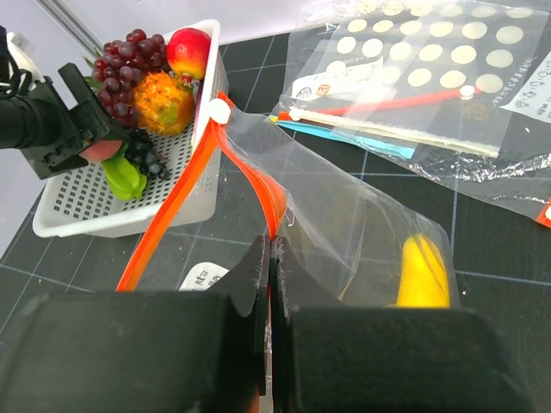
1. depth of the spot at x=363, y=79
471 millimetres
2. Is the spot at x=333, y=70 in front of the spot at x=434, y=181, as seen from the camera? Write 1 for yes and 0 for no.
0
3. Give the depth of the spot at x=56, y=69 relative to the camera.
737 millimetres
4. Could you estimate how much farther the spot at x=152, y=86 is from the camera than the spot at x=516, y=334?
220 millimetres
